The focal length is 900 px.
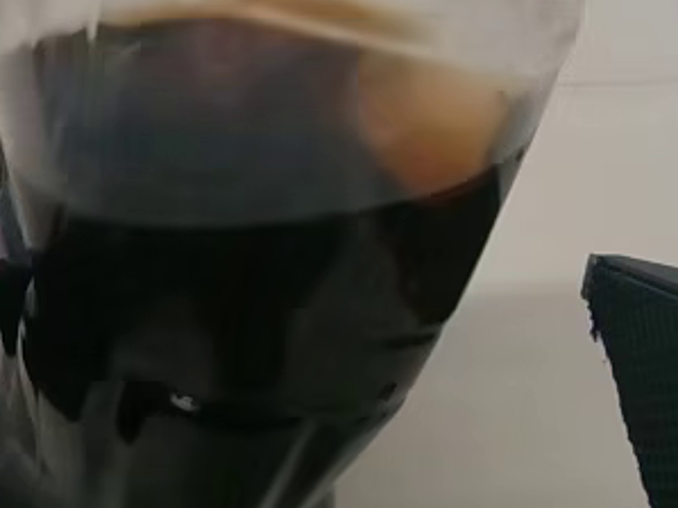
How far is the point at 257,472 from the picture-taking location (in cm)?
8.9

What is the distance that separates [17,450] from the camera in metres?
0.09

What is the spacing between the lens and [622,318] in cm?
10.1

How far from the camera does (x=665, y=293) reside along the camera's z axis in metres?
0.09

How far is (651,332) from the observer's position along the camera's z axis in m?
0.10

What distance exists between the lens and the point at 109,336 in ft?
0.29

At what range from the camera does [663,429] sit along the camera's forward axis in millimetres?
95
